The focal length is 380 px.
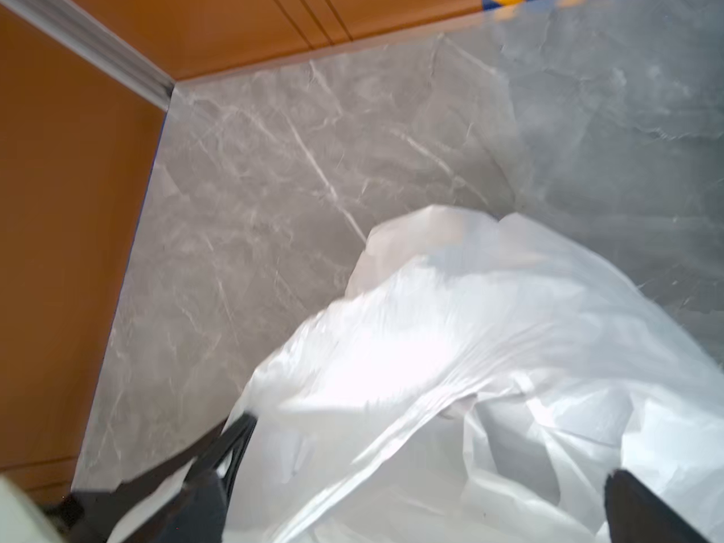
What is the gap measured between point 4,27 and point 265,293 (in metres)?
0.516

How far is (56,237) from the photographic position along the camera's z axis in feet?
2.193

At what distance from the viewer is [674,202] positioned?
326 mm

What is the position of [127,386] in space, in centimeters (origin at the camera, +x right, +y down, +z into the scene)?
(-34.8, 16.3, 63.7)

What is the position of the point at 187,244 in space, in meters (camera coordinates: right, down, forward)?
(-0.267, -0.040, 0.650)

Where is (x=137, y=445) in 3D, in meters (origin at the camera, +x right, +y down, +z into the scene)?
(-0.314, 0.232, 0.596)

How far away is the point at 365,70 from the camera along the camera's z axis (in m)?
0.557

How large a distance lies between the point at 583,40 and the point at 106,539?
1.854 ft

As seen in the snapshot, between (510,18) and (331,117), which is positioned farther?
(331,117)

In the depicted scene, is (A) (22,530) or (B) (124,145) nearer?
(A) (22,530)

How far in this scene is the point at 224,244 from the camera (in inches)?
23.97

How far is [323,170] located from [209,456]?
39.4cm

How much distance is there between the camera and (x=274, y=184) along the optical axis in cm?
59.0

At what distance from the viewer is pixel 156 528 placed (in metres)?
0.081

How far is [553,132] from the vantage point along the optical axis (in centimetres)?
40.0

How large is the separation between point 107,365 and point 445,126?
24.53 inches

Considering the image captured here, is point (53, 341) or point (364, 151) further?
point (53, 341)

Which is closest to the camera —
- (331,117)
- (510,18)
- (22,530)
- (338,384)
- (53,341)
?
(22,530)

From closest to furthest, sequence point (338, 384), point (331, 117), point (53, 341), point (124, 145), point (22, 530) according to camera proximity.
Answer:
point (22, 530), point (338, 384), point (331, 117), point (53, 341), point (124, 145)

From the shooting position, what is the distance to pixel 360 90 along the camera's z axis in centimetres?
55.2

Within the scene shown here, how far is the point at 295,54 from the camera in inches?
25.80

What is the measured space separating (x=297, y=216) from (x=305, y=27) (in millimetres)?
280

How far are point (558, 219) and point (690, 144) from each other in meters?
0.136
